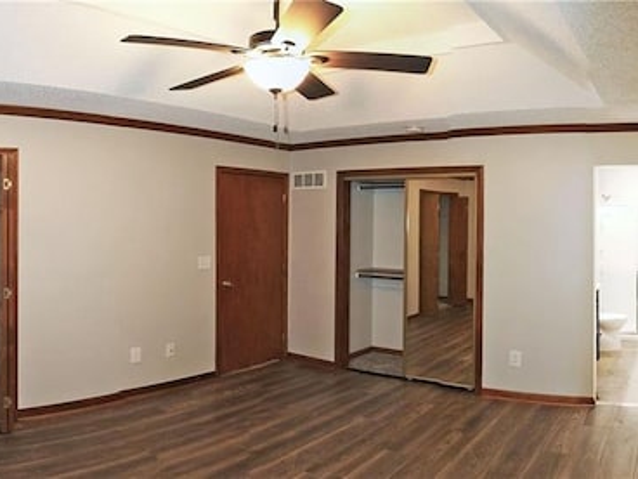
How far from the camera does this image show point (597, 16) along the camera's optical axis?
2814 millimetres

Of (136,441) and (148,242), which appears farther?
(148,242)

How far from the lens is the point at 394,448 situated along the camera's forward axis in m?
4.03

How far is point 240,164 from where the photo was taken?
580 cm

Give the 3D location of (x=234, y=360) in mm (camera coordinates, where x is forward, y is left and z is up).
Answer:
(5793, 768, -1096)

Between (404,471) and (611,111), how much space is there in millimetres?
2796

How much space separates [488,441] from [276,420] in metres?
1.38

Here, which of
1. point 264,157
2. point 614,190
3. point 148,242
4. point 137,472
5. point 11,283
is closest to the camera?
point 137,472

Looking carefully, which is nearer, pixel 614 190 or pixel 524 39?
pixel 524 39

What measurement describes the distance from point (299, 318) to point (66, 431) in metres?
2.79

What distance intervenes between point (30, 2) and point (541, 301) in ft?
13.7

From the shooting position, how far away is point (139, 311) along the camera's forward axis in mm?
4917

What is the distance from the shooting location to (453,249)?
22.8 ft

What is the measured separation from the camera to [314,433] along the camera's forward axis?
426cm

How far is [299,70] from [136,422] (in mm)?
2739

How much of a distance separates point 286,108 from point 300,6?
8.85ft

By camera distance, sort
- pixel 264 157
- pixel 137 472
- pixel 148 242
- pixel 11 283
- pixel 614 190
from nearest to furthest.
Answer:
pixel 137 472
pixel 11 283
pixel 148 242
pixel 264 157
pixel 614 190

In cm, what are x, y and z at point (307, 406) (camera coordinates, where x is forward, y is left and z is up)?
(483, 9, -125)

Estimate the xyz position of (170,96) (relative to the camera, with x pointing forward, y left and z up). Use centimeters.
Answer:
(432, 102, 98)

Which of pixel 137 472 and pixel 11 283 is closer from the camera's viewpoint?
pixel 137 472

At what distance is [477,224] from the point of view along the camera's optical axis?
17.8 feet

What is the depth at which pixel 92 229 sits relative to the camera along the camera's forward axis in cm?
457

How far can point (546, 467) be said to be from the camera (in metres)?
3.84
